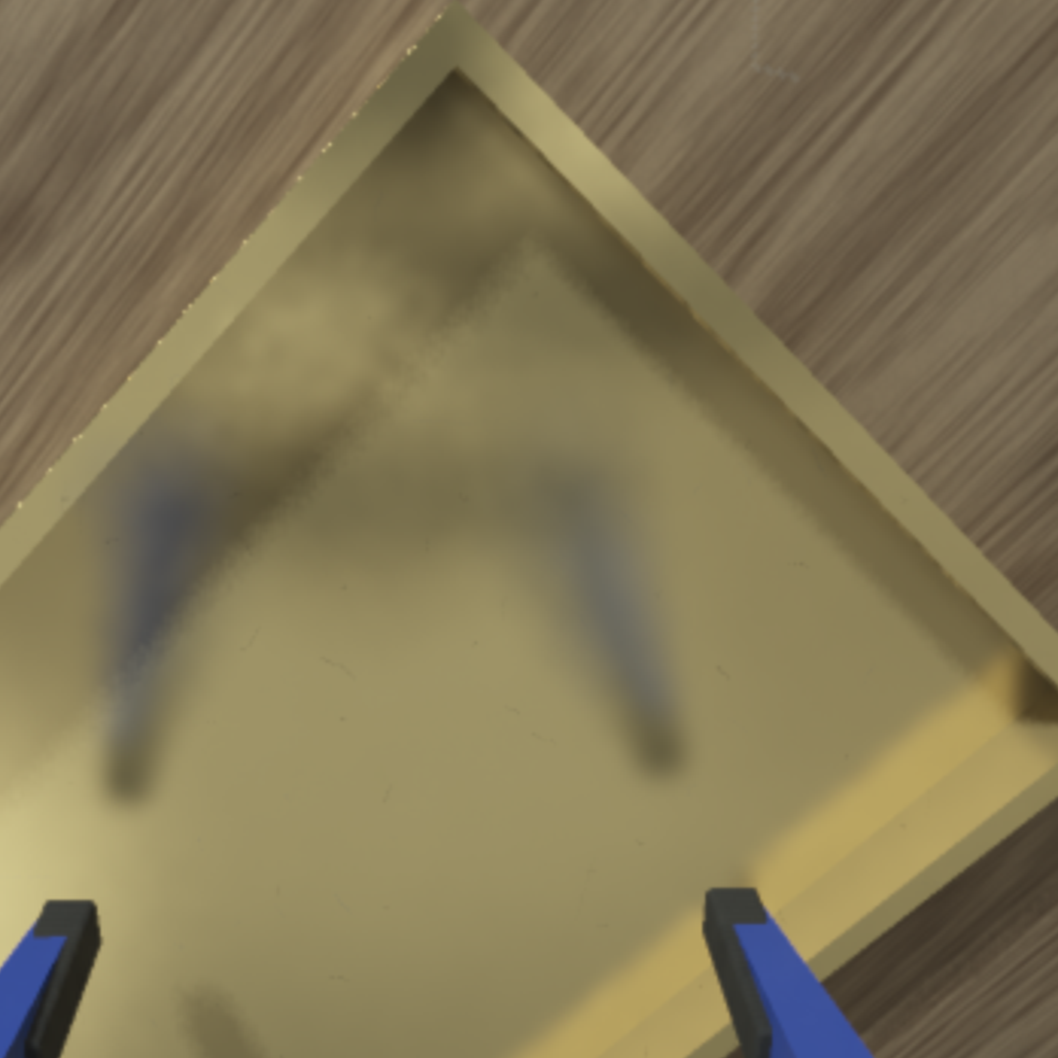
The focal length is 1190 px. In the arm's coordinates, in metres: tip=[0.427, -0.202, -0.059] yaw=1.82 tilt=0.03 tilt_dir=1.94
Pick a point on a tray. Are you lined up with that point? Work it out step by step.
Tray: pixel (390, 728)
Spot straight below the gripper: (399, 836)
Offset right in the image ≈ -0.001 m
Offset up in the image ≈ 0.017 m
Image right, in the arm's axes = (cos(yaw), sin(yaw)) = (cos(1.82), sin(1.82)) = (-0.247, 0.969)
Image up, in the arm's axes = (-sin(yaw), cos(yaw)) = (-0.969, -0.247)
Move = offset right × image right + offset up × image up = -0.001 × (-0.247, 0.969) + 0.017 × (-0.969, -0.247) = (-0.016, -0.005) m
Goal = tip + move = (0.427, -0.202) + (-0.016, -0.005) = (0.411, -0.207) m
Length of the move = √((-0.016)² + (-0.005)²) = 0.017 m
Lined up (within 0.02 m)? 0.017 < 0.02, so yes
